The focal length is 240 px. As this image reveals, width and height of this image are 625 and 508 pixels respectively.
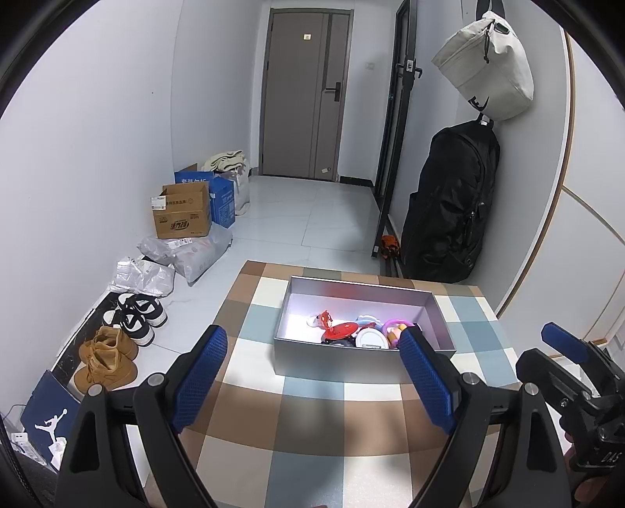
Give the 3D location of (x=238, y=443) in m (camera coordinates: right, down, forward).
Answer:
(-0.066, 0.159, 0.167)

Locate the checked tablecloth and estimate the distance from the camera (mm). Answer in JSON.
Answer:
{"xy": [313, 426], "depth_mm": 191}

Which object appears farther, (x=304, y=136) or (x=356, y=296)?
(x=304, y=136)

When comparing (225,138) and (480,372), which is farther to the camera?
(225,138)

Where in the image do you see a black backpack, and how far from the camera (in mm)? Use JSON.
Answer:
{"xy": [450, 204], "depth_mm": 471}

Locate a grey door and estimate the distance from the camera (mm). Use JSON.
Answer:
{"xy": [305, 90], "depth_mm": 1924}

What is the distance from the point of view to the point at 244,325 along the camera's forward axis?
11.37 inches

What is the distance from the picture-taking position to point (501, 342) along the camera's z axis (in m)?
0.28

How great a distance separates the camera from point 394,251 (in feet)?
3.95

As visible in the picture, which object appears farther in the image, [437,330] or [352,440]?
[437,330]

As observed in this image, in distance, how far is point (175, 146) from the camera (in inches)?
41.71

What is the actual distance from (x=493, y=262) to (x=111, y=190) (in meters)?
1.29

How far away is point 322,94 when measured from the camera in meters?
1.94

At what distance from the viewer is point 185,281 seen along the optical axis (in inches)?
38.05

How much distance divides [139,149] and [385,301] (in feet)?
3.74

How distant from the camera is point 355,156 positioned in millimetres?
2277

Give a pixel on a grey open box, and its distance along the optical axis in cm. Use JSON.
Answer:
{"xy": [340, 362], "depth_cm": 21.4}

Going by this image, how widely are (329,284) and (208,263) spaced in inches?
35.34

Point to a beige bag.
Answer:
(489, 67)

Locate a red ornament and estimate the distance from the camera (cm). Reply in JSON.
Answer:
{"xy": [331, 330], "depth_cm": 28.4}

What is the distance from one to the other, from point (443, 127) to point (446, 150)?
43.4cm

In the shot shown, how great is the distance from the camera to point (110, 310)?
68.5cm

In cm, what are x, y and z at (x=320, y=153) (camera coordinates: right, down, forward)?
(8.7, -116.7, 230.6)
